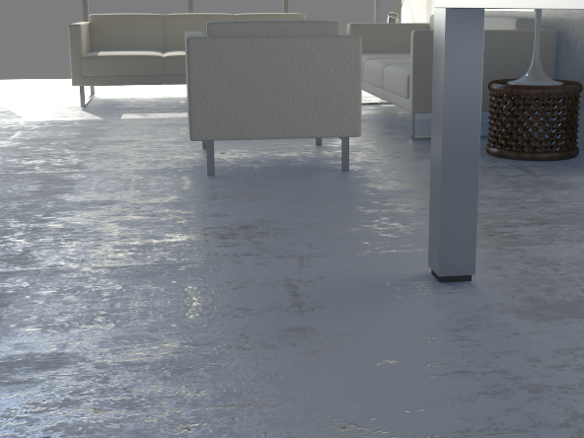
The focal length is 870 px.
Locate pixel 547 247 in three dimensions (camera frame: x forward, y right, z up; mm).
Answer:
(2645, 782, -86)

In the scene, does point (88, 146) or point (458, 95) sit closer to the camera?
point (458, 95)

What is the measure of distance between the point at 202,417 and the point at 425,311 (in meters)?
0.72

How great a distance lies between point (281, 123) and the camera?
377 cm

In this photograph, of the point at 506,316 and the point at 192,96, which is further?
the point at 192,96

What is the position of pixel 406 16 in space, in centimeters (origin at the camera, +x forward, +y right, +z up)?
(785, 104, 184)

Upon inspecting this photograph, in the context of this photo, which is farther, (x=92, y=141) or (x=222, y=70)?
(x=92, y=141)

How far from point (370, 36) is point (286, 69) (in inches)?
108

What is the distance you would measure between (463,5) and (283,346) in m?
0.88

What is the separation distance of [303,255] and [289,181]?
3.70 feet

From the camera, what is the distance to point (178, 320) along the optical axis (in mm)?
2079

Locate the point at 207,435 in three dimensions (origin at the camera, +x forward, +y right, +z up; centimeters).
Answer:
(153, -14, -37)

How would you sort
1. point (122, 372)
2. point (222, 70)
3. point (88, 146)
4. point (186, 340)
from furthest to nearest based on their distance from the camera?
point (88, 146), point (222, 70), point (186, 340), point (122, 372)

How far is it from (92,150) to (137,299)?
7.94 feet

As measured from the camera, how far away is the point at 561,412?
1.58 m

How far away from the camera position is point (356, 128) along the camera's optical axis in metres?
3.82

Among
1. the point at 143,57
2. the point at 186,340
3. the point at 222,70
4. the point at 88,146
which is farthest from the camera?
the point at 143,57

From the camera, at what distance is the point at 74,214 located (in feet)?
10.3

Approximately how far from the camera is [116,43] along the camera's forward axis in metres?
6.89

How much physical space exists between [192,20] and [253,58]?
340 centimetres

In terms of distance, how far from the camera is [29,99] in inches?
274

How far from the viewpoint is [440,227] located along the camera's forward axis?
2278 mm

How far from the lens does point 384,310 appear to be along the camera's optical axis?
83.6 inches
